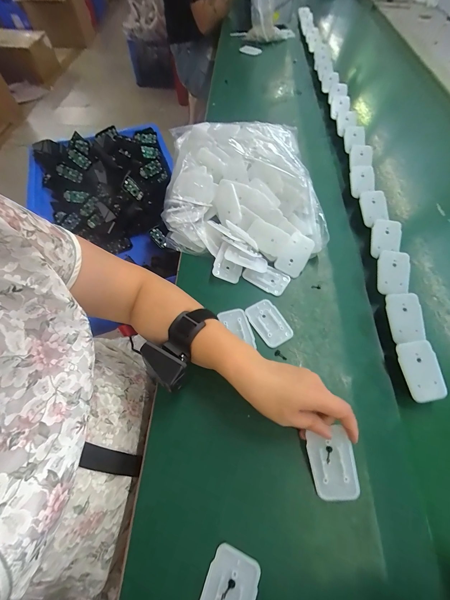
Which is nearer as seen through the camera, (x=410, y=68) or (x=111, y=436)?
(x=111, y=436)

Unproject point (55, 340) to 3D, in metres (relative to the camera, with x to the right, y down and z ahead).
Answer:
(-0.154, 0.037, 0.228)

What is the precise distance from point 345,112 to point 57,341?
0.697m

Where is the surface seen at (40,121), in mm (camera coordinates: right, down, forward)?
(-1305, -1267, 1774)

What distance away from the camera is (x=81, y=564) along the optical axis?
0.920 ft

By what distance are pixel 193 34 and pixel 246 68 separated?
0.417 m

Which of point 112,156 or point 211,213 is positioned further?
point 112,156

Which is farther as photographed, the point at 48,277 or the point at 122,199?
the point at 122,199

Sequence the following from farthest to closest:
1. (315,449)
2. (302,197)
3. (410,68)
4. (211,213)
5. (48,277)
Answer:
(410,68) > (211,213) > (302,197) > (315,449) > (48,277)

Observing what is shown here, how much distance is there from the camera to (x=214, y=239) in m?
0.417

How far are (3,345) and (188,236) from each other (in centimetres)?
29.0

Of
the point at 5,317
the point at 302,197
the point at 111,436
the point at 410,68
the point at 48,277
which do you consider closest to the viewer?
the point at 5,317

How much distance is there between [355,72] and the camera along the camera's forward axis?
775 millimetres

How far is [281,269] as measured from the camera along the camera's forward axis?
399 mm

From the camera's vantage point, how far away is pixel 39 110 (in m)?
1.748

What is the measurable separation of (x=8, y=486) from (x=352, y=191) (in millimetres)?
587

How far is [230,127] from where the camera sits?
472 millimetres

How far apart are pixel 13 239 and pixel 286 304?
318 mm

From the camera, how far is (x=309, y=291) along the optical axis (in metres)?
0.388

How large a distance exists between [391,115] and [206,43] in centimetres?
72.3

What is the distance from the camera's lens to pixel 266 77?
2.402 ft

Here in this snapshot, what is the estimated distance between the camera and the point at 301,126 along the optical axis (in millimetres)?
629

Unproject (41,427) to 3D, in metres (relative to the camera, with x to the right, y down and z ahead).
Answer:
(-0.152, 0.106, 0.208)
